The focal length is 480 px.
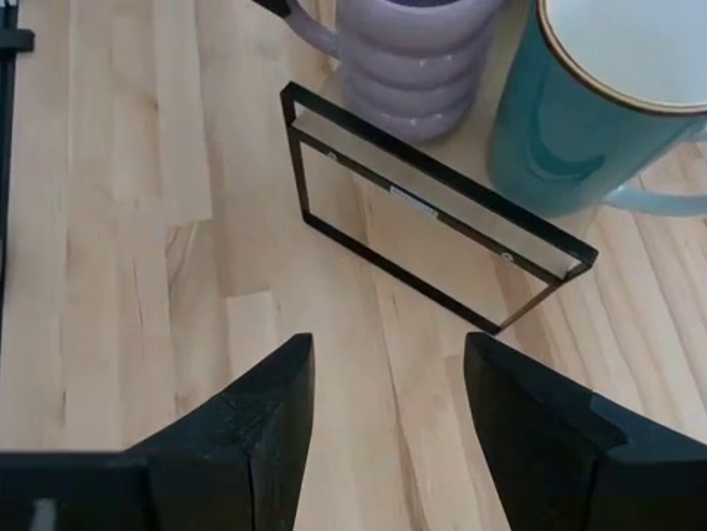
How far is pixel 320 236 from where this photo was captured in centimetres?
44.9

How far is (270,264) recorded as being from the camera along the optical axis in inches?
17.28

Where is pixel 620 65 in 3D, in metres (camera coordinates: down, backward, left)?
(-0.079, -0.189, -0.106)

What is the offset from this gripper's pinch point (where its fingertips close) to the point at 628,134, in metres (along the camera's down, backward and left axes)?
(-0.075, -0.095, -0.108)

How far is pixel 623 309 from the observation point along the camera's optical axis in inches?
16.99

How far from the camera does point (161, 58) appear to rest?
0.511m

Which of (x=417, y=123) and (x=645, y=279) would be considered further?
(x=645, y=279)

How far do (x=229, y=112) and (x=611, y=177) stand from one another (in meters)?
0.375

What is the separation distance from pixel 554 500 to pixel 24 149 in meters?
0.563

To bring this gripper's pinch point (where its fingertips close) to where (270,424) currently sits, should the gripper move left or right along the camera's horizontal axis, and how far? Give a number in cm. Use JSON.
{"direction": "left", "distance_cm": 2.1}

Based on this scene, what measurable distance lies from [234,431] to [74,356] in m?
0.418

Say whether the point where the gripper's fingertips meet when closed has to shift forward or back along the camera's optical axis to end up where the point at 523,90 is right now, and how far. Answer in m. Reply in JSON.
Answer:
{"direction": "forward", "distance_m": 0.123}

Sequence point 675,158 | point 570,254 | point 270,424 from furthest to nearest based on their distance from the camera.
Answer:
1. point 675,158
2. point 570,254
3. point 270,424

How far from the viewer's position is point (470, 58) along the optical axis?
0.251 metres

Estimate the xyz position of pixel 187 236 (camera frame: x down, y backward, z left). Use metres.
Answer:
(-0.027, -0.446, 0.156)

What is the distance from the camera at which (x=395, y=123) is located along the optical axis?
294 millimetres

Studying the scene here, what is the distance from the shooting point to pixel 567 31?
0.195 metres

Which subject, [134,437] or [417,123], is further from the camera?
[134,437]

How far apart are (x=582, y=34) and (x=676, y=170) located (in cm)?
36.6

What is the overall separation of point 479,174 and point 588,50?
113 mm

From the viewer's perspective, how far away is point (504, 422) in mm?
85

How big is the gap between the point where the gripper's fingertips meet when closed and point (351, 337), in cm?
31.3

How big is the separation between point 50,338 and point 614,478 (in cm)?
46.6

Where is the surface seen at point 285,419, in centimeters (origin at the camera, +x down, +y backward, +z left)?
(2.4, -7.3, 1.1)

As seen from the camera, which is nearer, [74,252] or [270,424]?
[270,424]

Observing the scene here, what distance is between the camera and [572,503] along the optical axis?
0.065m

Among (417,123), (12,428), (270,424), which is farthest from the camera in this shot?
(12,428)
